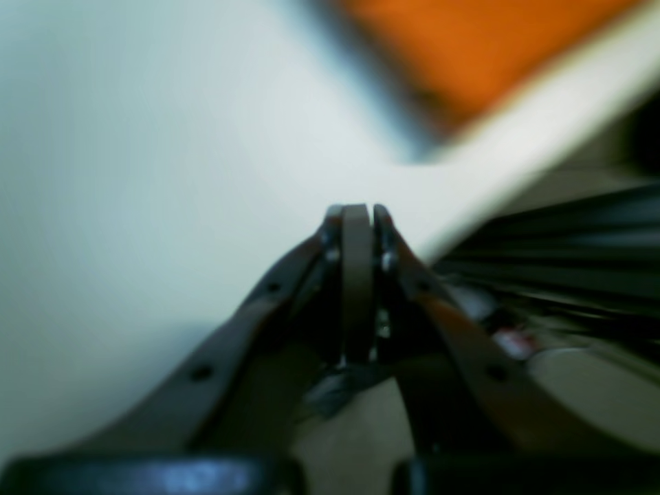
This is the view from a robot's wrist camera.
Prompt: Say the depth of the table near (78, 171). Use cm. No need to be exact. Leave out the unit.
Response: 21

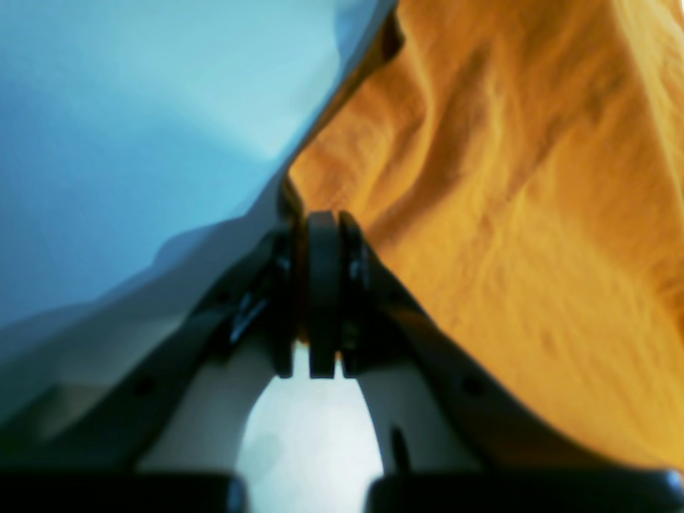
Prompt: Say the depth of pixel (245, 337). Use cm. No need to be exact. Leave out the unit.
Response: 8

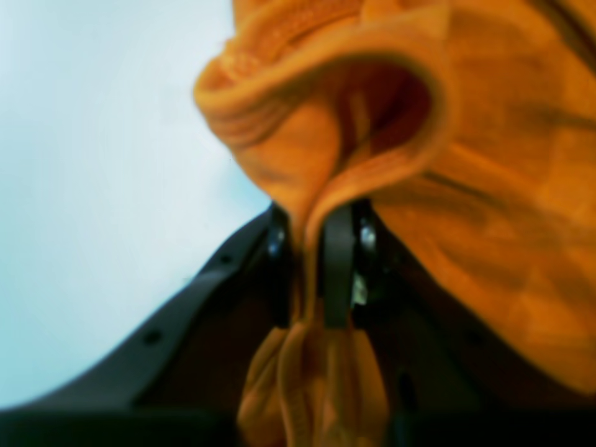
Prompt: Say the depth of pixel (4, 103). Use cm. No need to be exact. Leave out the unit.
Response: 15

